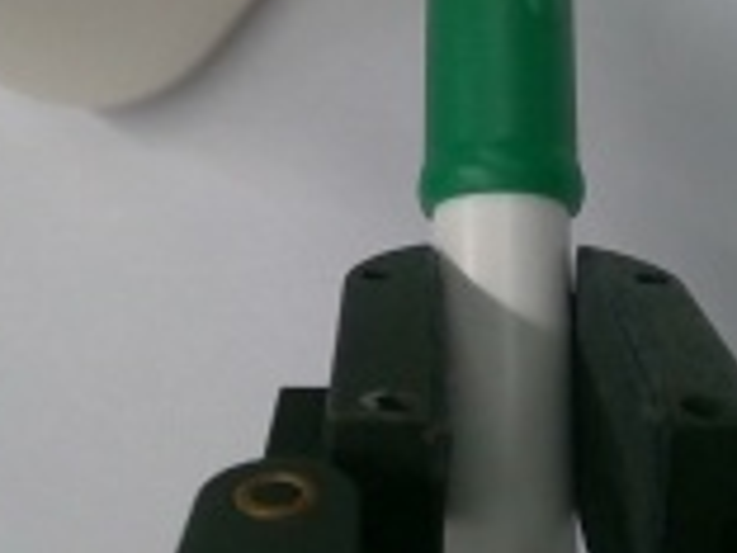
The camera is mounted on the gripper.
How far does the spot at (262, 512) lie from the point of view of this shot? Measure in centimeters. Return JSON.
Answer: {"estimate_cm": 7.0}
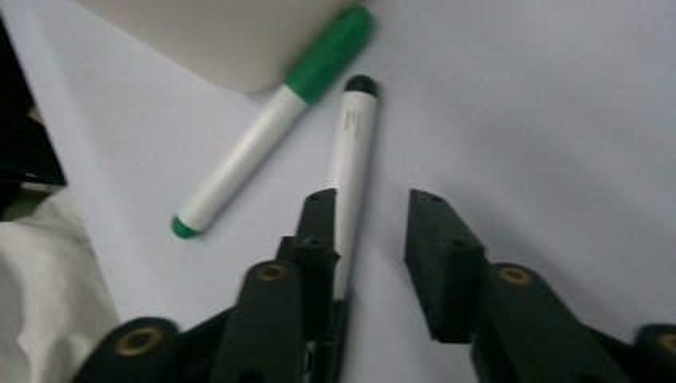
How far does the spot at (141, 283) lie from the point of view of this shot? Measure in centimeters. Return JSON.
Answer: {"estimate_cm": 18.7}
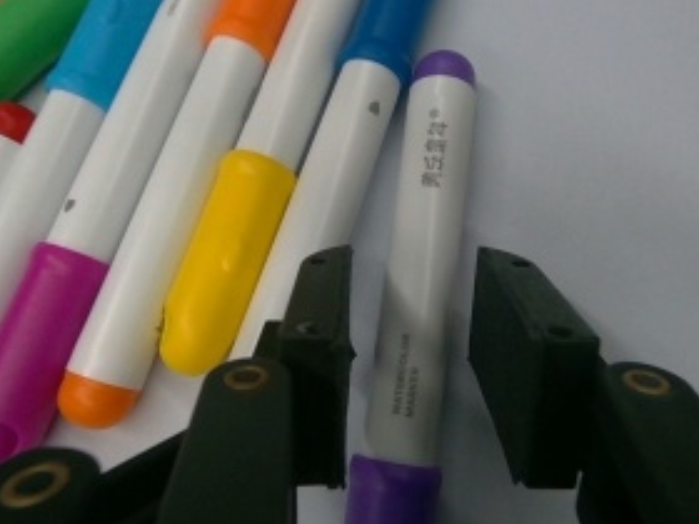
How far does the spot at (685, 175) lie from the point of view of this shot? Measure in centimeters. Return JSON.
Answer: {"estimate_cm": 12.1}
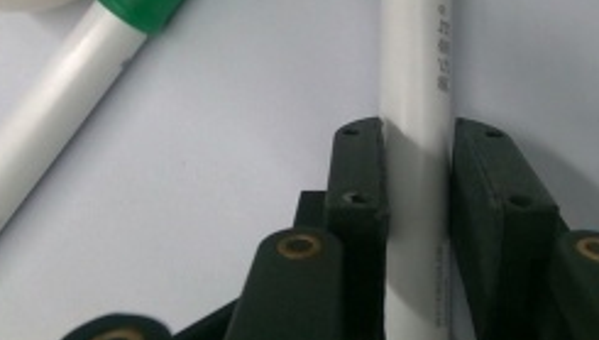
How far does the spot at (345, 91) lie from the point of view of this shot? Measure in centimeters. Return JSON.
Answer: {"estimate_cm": 12.2}
